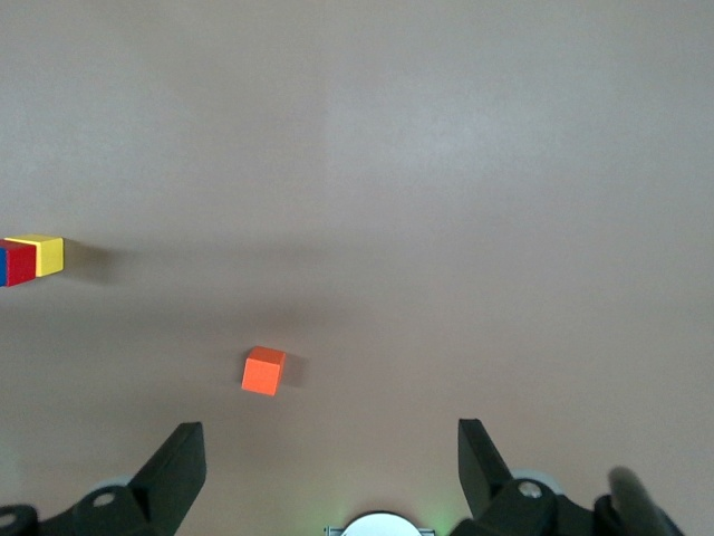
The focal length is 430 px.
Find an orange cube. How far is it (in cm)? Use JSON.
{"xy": [261, 376], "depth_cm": 62.1}
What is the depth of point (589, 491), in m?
0.705
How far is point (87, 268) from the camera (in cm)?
64.2
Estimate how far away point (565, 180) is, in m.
0.606
